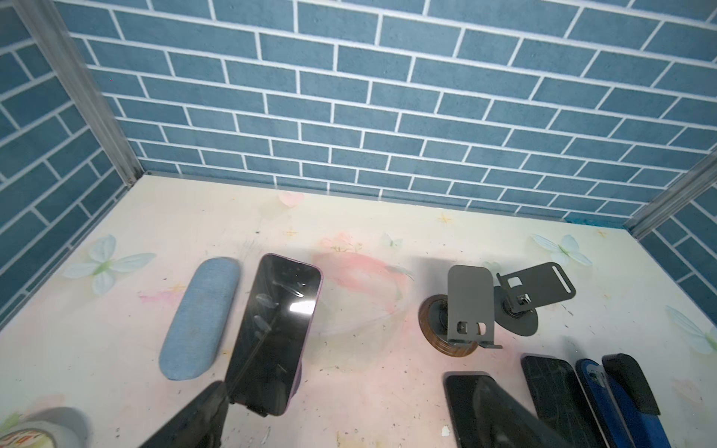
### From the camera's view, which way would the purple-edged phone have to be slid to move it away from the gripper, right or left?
left

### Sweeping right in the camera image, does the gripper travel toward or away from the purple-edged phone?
away from

